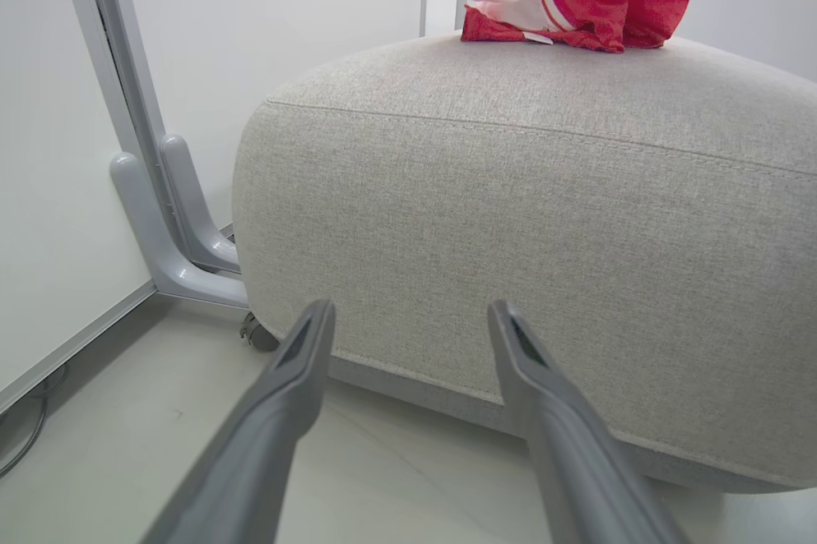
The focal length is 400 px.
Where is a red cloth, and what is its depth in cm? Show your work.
Pixel: (601, 25)
Edges: (464, 26), (675, 26)
Apparent span = 675 - 464 = 211 px
True span ≈ 17.1 cm
Distance from the camera = focal length · true span / apparent span = 400 · 17.1 / 211 = 32.4 cm
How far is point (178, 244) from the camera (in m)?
0.573
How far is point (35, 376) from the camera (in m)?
0.409
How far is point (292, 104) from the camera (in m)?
0.310
